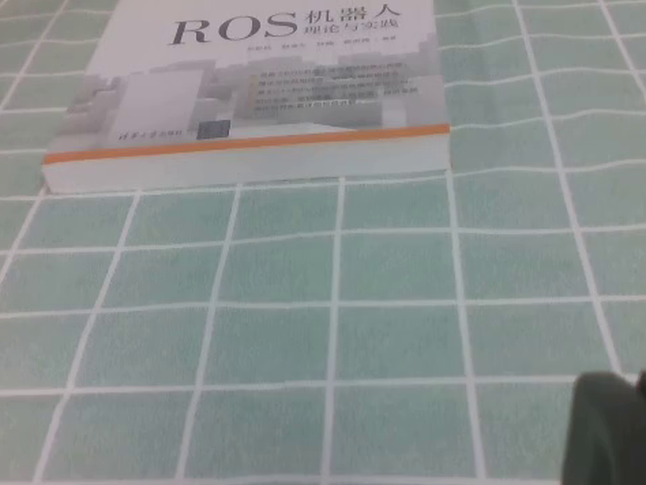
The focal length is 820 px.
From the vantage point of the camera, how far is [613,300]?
303 mm

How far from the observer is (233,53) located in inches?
17.61

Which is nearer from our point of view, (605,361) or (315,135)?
(605,361)

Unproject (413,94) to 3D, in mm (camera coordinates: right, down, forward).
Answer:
(43, -70, 395)

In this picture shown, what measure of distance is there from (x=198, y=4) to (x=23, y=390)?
28.5cm

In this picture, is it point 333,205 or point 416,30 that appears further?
point 416,30

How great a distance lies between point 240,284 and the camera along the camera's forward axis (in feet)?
1.082

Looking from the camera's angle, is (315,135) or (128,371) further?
(315,135)

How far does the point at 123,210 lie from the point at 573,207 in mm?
198

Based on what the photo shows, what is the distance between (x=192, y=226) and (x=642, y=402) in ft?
0.917

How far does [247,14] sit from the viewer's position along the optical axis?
19.03 inches

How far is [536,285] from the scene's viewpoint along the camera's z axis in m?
0.312

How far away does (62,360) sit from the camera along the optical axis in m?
0.307

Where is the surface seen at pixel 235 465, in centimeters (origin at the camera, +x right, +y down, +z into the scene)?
(-2.8, 7.2, 26.2)

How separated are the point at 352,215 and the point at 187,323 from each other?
3.46 inches

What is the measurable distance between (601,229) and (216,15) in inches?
10.38

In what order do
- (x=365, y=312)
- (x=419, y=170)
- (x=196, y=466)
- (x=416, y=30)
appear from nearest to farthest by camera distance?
1. (x=196, y=466)
2. (x=365, y=312)
3. (x=419, y=170)
4. (x=416, y=30)

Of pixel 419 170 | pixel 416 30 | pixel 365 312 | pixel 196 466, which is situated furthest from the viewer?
pixel 416 30

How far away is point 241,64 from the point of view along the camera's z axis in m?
0.437

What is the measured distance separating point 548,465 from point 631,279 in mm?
92

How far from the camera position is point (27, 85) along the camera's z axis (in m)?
0.483

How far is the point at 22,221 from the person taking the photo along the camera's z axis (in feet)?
1.245

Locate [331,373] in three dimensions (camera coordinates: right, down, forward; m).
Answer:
(0.003, 0.046, 0.288)
